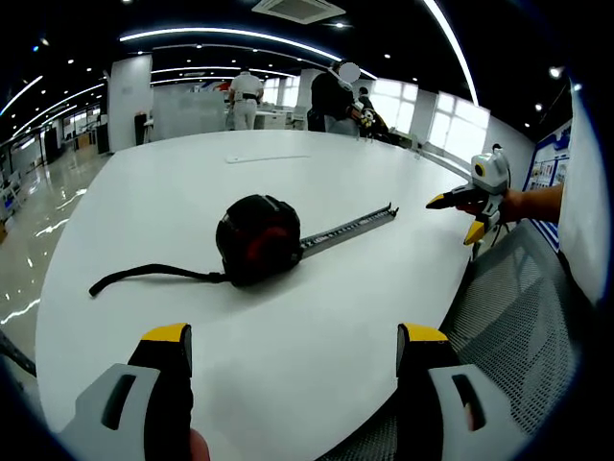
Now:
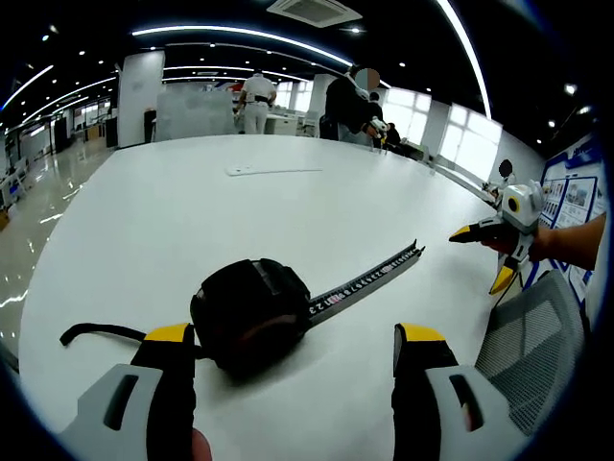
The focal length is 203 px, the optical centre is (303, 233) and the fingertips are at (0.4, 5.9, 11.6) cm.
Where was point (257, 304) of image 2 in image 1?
[263, 216]
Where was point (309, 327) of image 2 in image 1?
[301, 256]
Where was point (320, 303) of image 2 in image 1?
[310, 242]
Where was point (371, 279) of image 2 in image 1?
[351, 228]
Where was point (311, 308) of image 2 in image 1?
[302, 244]
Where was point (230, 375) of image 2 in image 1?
[241, 290]
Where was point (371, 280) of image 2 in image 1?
[351, 229]
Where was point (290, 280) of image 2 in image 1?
[286, 207]
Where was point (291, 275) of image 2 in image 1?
[286, 205]
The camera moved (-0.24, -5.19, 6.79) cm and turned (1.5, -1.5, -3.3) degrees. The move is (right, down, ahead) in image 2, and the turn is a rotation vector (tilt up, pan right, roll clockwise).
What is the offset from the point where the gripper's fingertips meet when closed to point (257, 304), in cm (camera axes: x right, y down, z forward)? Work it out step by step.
Same point in image 1: (263, 216)
Lens distortion: small
Corrected for the turn = (263, 216) rotated by (-1.5, 1.5, 3.3) degrees = (269, 219)
Disparity in y = 219 - 304 = -85 px
Pixels from centre = 219 - 233 = -14 px
Depth = (focal length * move down - pixels from centre * move ahead) / disparity = (203 * (-5.19) - (-14) * 6.79) / (-85) = (-1053.57 - (-95.06)) / (-85) = -958.51 / (-85) = 11.3 cm
Right of the camera: about -2.7 cm
Down from the camera: about 4.2 cm
From the fingertips = (right, down, depth) - fingertips = (-2.7, 4.2, 11.3) - (0.4, 5.9, 11.6) = (-3.1, -1.7, -0.3) cm
Would the fingertips close on that exact spot? maybe
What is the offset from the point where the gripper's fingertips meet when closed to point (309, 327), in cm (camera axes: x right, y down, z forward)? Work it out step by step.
Same point in image 1: (301, 256)
Lens distortion: too large to triangulate
Depth: about 17.3 cm
Right of the camera: about 0.6 cm
Down from the camera: about 8.6 cm
From the fingertips = (right, down, depth) - fingertips = (0.6, 8.6, 17.3) - (0.4, 5.9, 11.6) = (0.2, 2.7, 5.7) cm
Would the fingertips close on that exact spot? no
